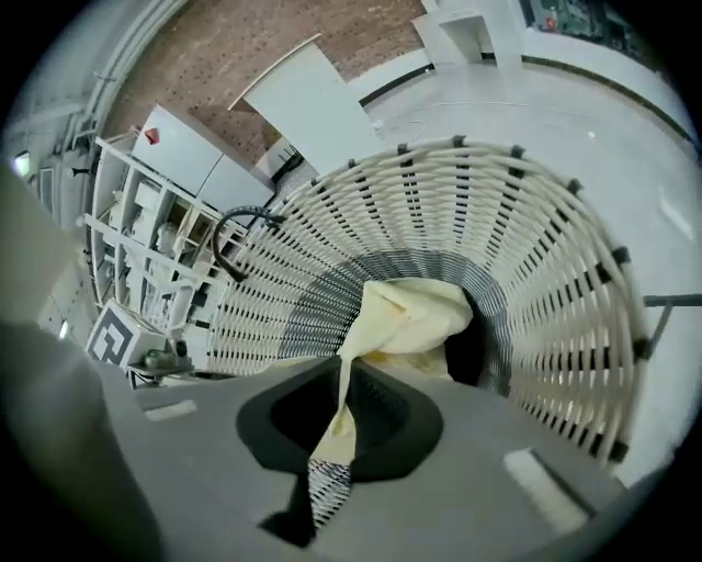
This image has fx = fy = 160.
**Depth to the spot at pixel [279, 145], please. I need it in centimeters. Return JSON.**
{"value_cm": 161}

**the spot at pixel [303, 295] further than 71cm from cam
Return JSON.**
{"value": false}

**The spot at pixel [249, 284] or the spot at pixel [281, 169], which one's closer? Return JSON.**
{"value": "spot at pixel [249, 284]"}

**Is the spot at pixel [230, 142] located more distant from the camera compared to the spot at pixel [302, 131]? Return JSON.**
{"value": true}

**In this picture, how far from the camera is the spot at pixel [240, 243] (centimeters)? Return JSON.**
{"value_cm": 167}

